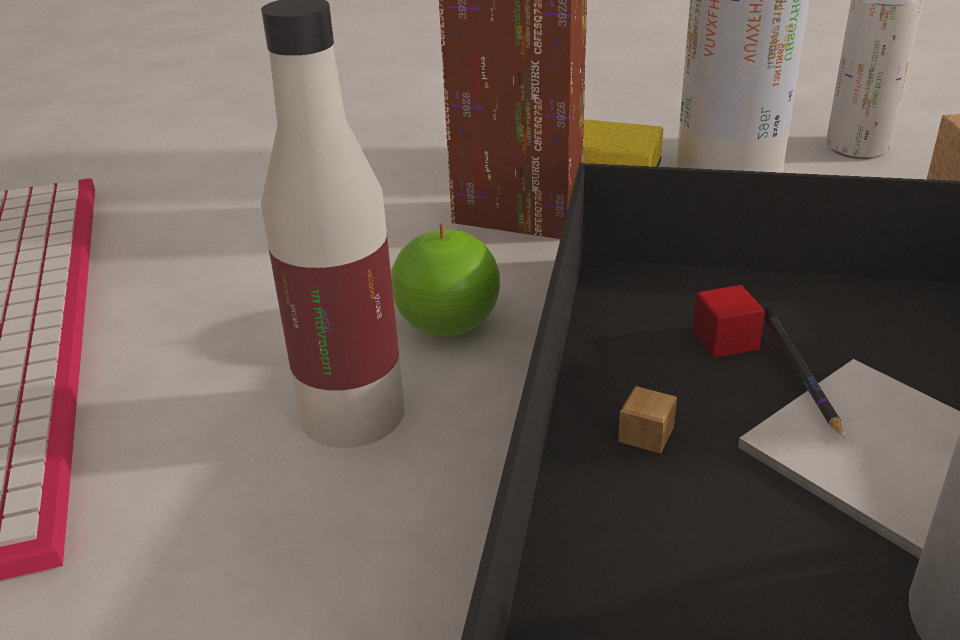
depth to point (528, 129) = 26.5 in.
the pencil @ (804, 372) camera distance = 21.4 in.
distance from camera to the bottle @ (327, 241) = 17.9 in.
